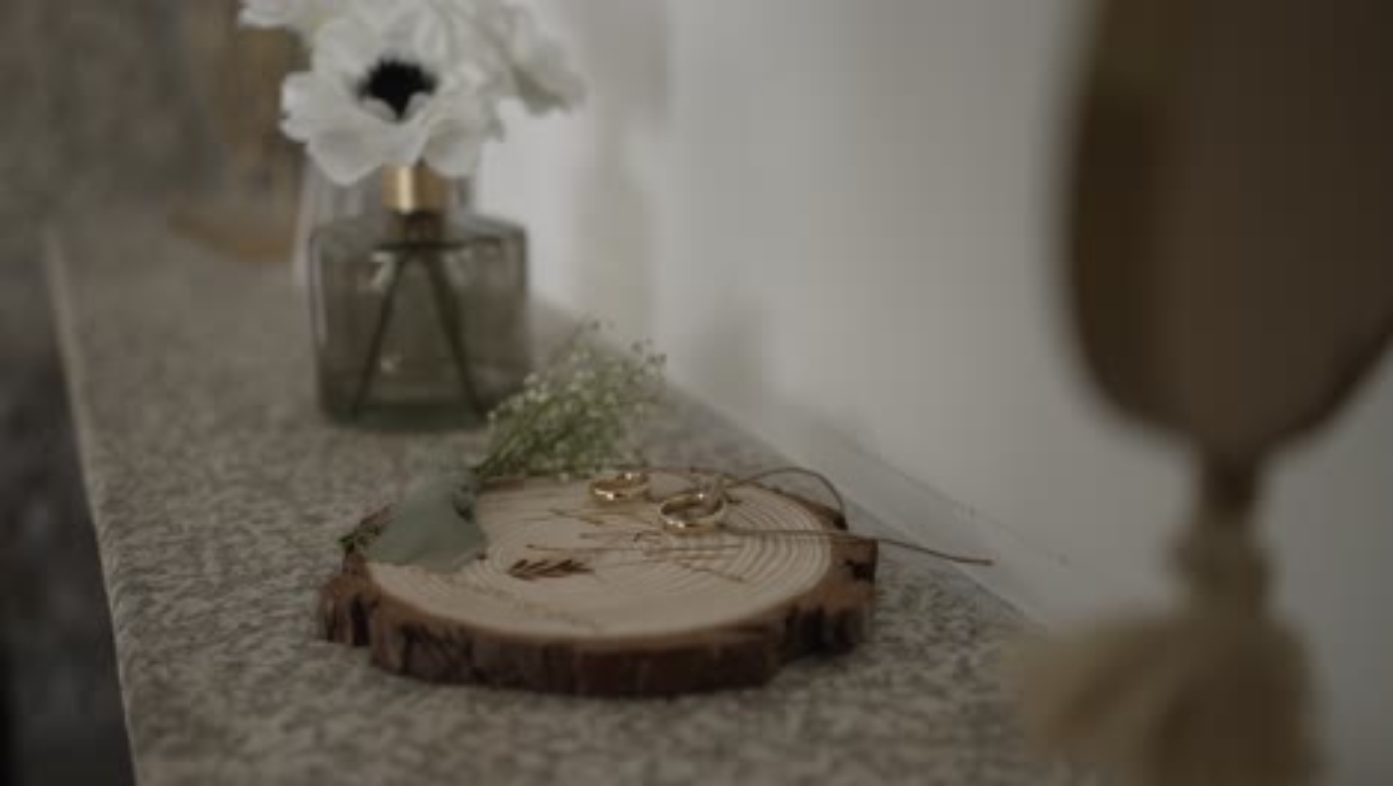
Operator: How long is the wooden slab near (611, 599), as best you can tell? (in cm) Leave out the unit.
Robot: 15.5
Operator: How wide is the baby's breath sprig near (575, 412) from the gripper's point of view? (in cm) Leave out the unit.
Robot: 4.0
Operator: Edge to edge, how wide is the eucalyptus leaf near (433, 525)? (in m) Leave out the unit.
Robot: 0.038
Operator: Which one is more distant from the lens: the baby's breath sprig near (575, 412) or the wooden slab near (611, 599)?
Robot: baby's breath sprig
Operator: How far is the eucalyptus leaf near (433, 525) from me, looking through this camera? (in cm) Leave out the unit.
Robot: 65.0
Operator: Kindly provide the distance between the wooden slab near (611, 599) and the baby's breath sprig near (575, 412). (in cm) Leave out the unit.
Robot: 13.3
